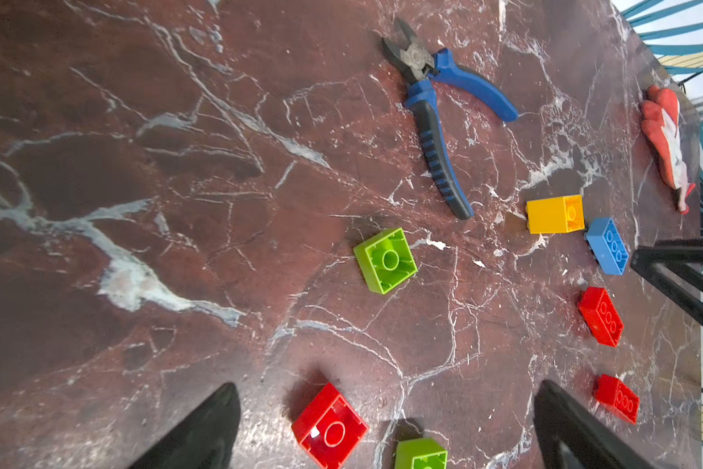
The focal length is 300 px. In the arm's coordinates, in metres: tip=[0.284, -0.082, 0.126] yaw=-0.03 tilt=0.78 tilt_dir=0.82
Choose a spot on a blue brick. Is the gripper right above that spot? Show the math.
Blue brick: at (603, 236)
Going straight down, the gripper lands at: (288, 324)
Error right in the image ≈ 0.357 m
Error up in the image ≈ 0.058 m
Image right, in the arm's axes = (cos(yaw), sin(yaw)) = (cos(-0.03), sin(-0.03)) = (1.000, -0.030)
Image up, in the arm's axes = (-sin(yaw), cos(yaw)) = (0.030, 1.000)
Move = error right × image right + error up × image up = 0.357 × (1.000, -0.030) + 0.058 × (0.030, 1.000) = (0.359, 0.047) m
New position = tip + move = (0.284, -0.082) + (0.359, 0.047) = (0.643, -0.035) m
Length of the move = √(0.359² + 0.047²) = 0.362 m
Lined up (within 0.02 m)? 0.362 ≥ 0.02, so no
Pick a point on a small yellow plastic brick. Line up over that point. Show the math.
Small yellow plastic brick: at (555, 216)
Going straight down, the gripper lands at: (288, 324)
Error right in the image ≈ 0.243 m
Error up in the image ≈ 0.073 m
Image right, in the arm's axes = (cos(yaw), sin(yaw)) = (cos(-0.03), sin(-0.03)) = (1.000, -0.030)
Image up, in the arm's axes = (-sin(yaw), cos(yaw)) = (0.030, 1.000)
Move = error right × image right + error up × image up = 0.243 × (1.000, -0.030) + 0.073 × (0.030, 1.000) = (0.245, 0.066) m
New position = tip + move = (0.284, -0.082) + (0.245, 0.066) = (0.529, -0.016) m
Length of the move = √(0.245² + 0.066²) = 0.254 m
Lined up to begin with (within 0.02 m)? 0.254 ≥ 0.02, so no
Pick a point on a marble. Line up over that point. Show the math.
Marble: at (189, 151)
Going straight down, the gripper lands at: (288, 324)
Error right in the image ≈ -0.057 m
Error up in the image ≈ 0.094 m
Image right, in the arm's axes = (cos(yaw), sin(yaw)) = (cos(-0.03), sin(-0.03)) = (1.000, -0.030)
Image up, in the arm's axes = (-sin(yaw), cos(yaw)) = (0.030, 1.000)
Move = error right × image right + error up × image up = -0.057 × (1.000, -0.030) + 0.094 × (0.030, 1.000) = (-0.054, 0.096) m
New position = tip + move = (0.284, -0.082) + (-0.054, 0.096) = (0.230, 0.014) m
Length of the move = √((-0.054)² + 0.096²) = 0.110 m
Lined up to begin with (within 0.02 m)? 0.110 ≥ 0.02, so no
